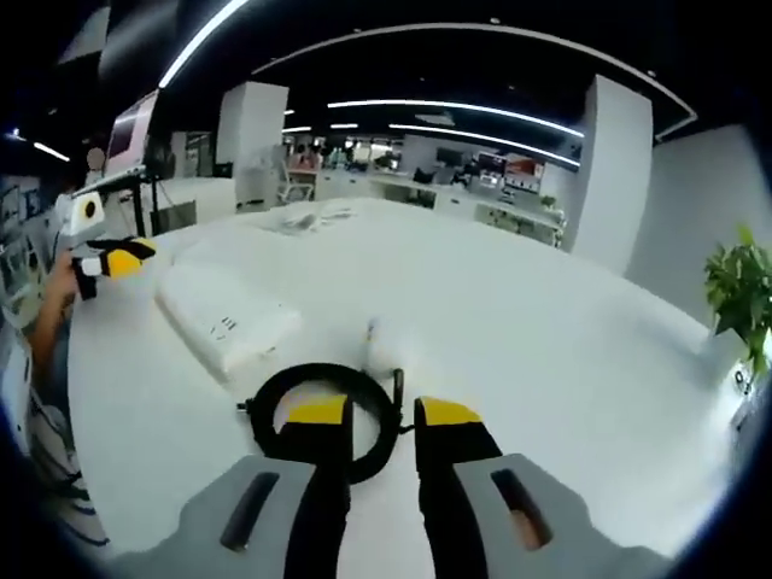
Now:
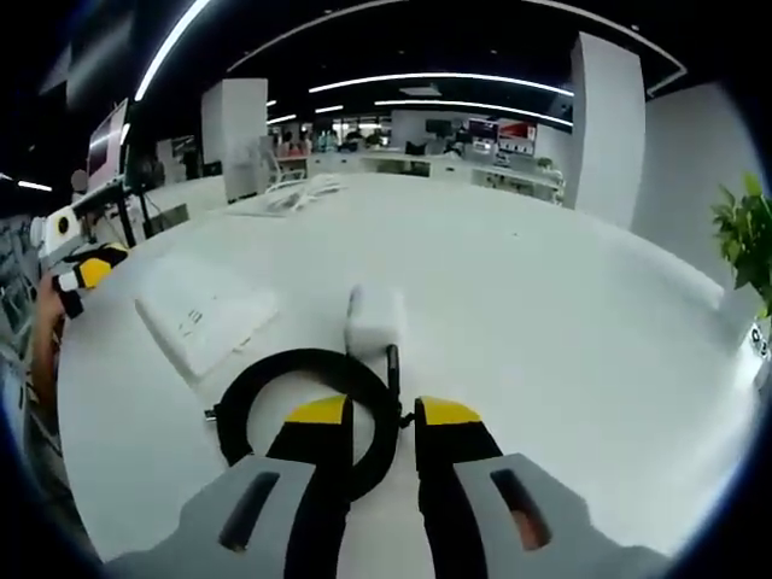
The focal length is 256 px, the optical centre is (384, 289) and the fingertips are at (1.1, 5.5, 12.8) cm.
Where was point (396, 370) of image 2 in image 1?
[400, 389]
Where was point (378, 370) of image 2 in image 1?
[386, 388]
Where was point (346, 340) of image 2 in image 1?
[363, 361]
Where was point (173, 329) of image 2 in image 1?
[203, 331]
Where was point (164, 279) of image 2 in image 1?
[191, 282]
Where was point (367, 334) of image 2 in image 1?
[381, 358]
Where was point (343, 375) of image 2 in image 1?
[356, 388]
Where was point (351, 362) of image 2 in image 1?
[364, 378]
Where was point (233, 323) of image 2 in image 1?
[263, 333]
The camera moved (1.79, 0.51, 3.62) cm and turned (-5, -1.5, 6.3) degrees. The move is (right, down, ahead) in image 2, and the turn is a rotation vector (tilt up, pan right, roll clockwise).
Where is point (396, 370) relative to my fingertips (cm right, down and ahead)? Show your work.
In image 1: (400, 389)
Lens distortion: too large to triangulate
Depth by eye: about 12.4 cm
Right of the camera: about 0.6 cm
Down from the camera: about 4.1 cm
From the fingertips = (right, down, depth) - fingertips = (0.6, 4.1, 12.4) - (1.1, 5.5, 12.8) = (-0.5, -1.4, -0.4) cm
Is that point where the fingertips would close? maybe
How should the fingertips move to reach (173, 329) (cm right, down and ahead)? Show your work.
In image 1: (203, 331)
Lens distortion: too large to triangulate
Depth by eye: about 14.1 cm
Right of the camera: about -15.8 cm
Down from the camera: about 3.0 cm
From the fingertips = (right, down, depth) - fingertips = (-15.8, 3.0, 14.1) - (1.1, 5.5, 12.8) = (-16.9, -2.5, 1.3) cm
Is that point where the fingertips would close? no
